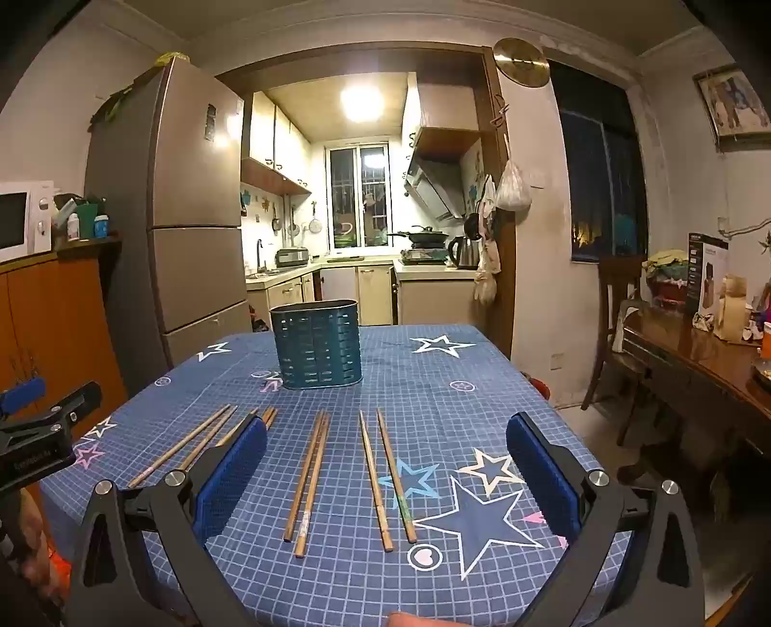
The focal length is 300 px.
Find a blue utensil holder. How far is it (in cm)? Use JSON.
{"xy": [317, 336], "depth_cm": 47.9}
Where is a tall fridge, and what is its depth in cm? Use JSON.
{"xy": [164, 164], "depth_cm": 66.5}
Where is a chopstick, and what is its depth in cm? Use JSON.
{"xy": [365, 436], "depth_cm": 35.6}
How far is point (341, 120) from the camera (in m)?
2.516
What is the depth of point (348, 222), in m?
3.506
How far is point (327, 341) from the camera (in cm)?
48.4
